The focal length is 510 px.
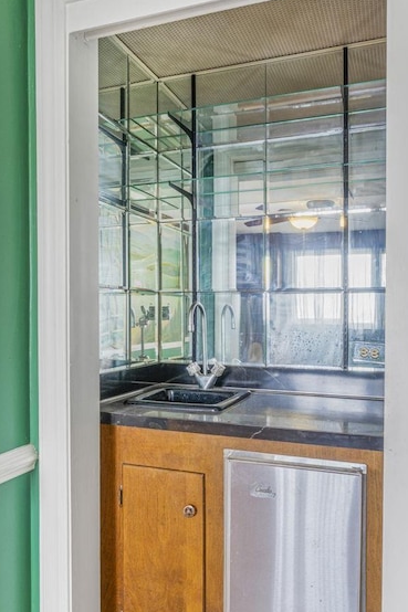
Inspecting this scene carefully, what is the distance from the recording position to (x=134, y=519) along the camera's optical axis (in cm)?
165

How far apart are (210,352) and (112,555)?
41.8 inches

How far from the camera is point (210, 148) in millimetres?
2542

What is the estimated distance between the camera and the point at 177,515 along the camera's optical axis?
1.58m

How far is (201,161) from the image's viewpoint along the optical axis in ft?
8.42

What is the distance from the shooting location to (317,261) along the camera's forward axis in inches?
89.5

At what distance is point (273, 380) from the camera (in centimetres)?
228

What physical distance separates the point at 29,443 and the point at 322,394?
1.22 metres

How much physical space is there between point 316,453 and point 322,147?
1464 mm

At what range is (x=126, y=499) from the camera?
166 cm

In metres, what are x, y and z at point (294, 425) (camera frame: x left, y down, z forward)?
(-0.27, 0.36, 1.49)

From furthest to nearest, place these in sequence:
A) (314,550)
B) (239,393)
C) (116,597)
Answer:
(239,393)
(116,597)
(314,550)

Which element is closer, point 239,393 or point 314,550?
point 314,550

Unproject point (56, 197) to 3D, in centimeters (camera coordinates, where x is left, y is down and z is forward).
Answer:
(41, -30, 148)

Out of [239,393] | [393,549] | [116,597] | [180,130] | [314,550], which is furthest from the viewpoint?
[180,130]

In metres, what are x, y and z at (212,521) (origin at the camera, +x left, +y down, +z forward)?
(-0.03, 0.68, 1.53)

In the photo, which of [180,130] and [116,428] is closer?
[116,428]

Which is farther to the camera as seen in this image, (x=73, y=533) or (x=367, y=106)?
(x=367, y=106)

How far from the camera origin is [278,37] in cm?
220

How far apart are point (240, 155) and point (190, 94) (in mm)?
427

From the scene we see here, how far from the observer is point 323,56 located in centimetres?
234

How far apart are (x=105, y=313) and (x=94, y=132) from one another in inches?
30.1

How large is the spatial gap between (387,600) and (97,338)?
1079 millimetres
